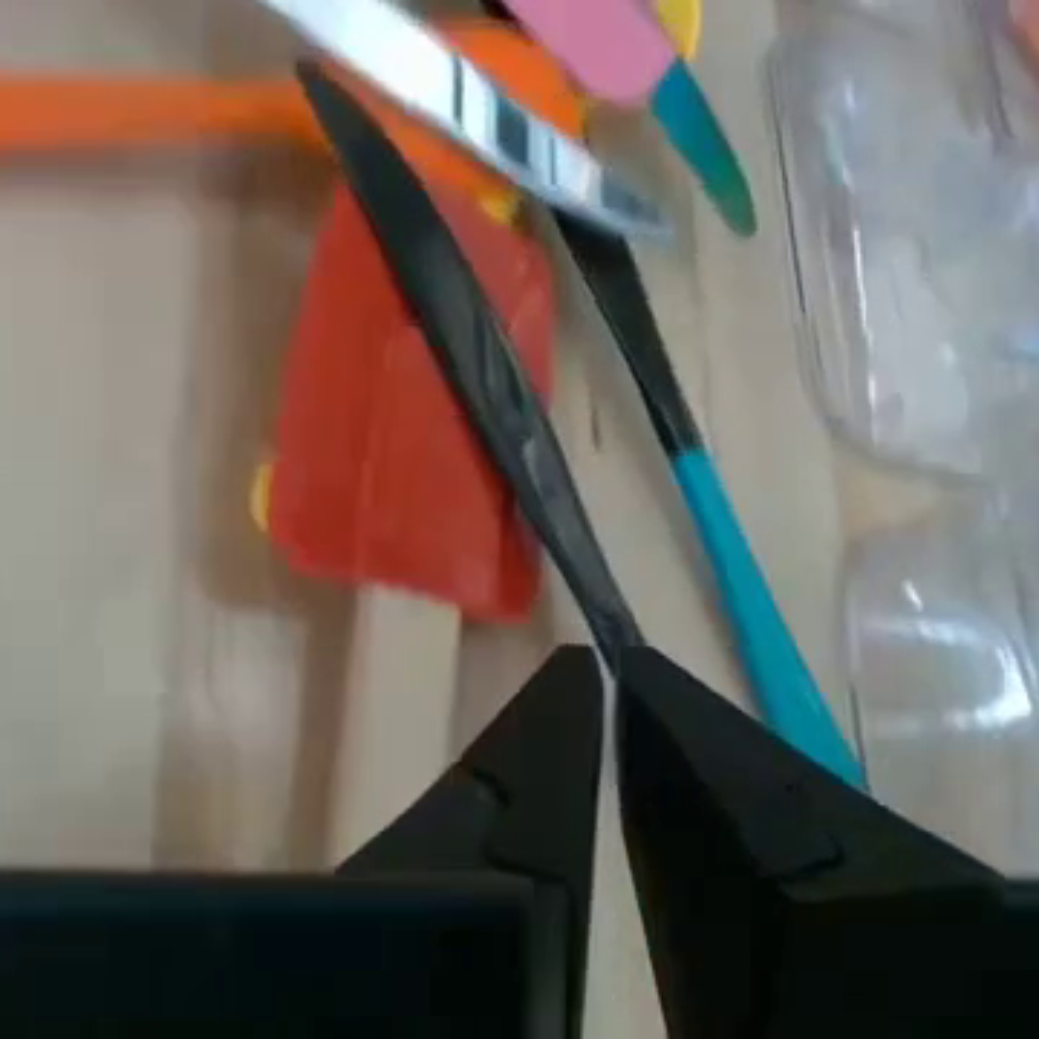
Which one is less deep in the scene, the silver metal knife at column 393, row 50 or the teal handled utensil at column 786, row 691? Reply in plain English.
Of the silver metal knife at column 393, row 50 and the teal handled utensil at column 786, row 691, the shallower in depth is the silver metal knife.
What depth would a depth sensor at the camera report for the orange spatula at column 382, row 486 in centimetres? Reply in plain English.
The distance between the lens and the orange spatula at column 382, row 486 is 17 cm.
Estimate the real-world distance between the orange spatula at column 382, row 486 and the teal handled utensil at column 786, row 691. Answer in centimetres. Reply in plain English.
The teal handled utensil at column 786, row 691 lies at a distance from the orange spatula at column 382, row 486 of about 12 cm.
